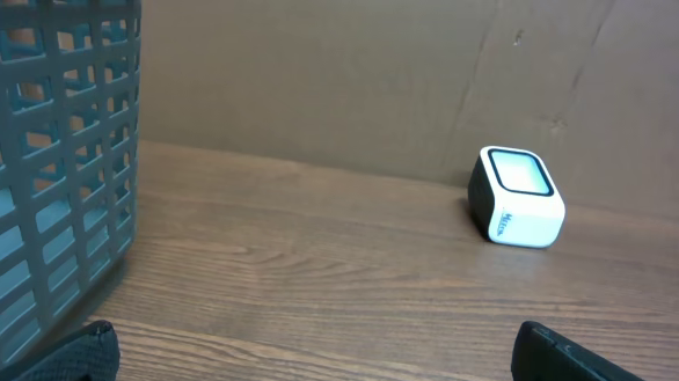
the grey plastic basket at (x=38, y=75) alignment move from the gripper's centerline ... 13.3 cm left and 5.1 cm up.
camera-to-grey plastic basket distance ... 18.3 cm.
